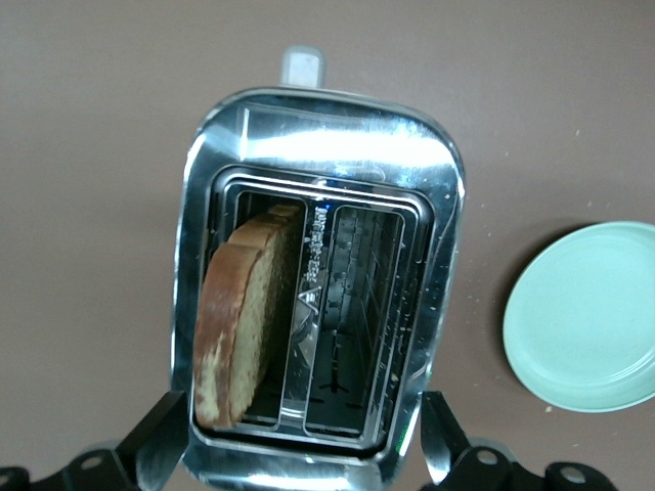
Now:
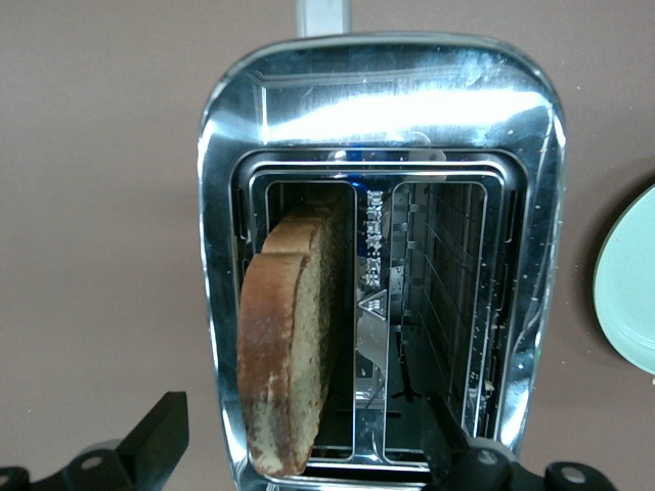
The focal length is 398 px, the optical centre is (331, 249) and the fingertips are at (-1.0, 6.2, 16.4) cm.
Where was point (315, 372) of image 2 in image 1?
[256, 349]
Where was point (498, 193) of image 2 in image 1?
[413, 224]
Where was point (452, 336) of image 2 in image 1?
[374, 339]
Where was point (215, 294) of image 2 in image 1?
[183, 272]
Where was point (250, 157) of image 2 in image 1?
[229, 168]
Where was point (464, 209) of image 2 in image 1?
[393, 235]
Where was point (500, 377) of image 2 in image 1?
[403, 370]
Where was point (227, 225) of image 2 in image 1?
[202, 219]
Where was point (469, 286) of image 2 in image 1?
[387, 294]
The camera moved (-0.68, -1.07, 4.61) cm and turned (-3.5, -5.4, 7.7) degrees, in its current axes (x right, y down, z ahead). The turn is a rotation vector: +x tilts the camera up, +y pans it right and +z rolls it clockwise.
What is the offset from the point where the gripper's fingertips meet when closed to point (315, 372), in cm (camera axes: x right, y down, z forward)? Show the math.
In image 1: (256, 349)
Lens distortion: small
Without the rotation = (256, 349) rotated by (3.5, 5.4, -7.7) degrees = (307, 329)
Shift in y = 329 - 372 = -43 px
Pixels from centre = 329 - 249 = 80 px
Depth = (focal length * move down - pixels from centre * move ahead) / shift = (398 * (-1.07) - 80 * 4.61) / (-43) = (-425.86 - 368.8) / (-43) = -794.66 / (-43) = 18.5 cm
Right of the camera = (x - centre x) * depth / focal length = (315 - 331) * 18.5 / 398 = -0.7 cm
Down from the camera = (y - centre y) * depth / focal length = (372 - 249) * 18.5 / 398 = 5.7 cm
Offset = (right, down, depth) - fingertips = (-0.7, 5.7, 18.5) - (-1.0, 6.2, 16.4) = (0.3, -0.5, 2.1) cm
Between the fingers? no
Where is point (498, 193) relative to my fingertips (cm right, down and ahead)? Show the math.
In image 1: (413, 224)
Lens distortion: small
Without the rotation = (413, 224) rotated by (3.5, 5.4, -7.7) degrees = (448, 185)
Shift in x = 448 - 498 = -50 px
Pixels from centre = 448 - 331 = 117 px
Depth = (focal length * move right - pixels from centre * move ahead) / shift = (398 * (-0.68) - 117 * 4.61) / (-50) = (-270.64 - 539.37) / (-50) = -810.01 / (-50) = 16.2 cm
Right of the camera = (x - centre x) * depth / focal length = (498 - 331) * 16.2 / 398 = 6.8 cm
Down from the camera = (y - centre y) * depth / focal length = (193 - 249) * 16.2 / 398 = -2.3 cm
Offset = (right, down, depth) - fingertips = (6.8, -2.3, 16.2) - (-1.0, 6.2, 16.4) = (7.8, -8.5, -0.2) cm
Between the fingers? no
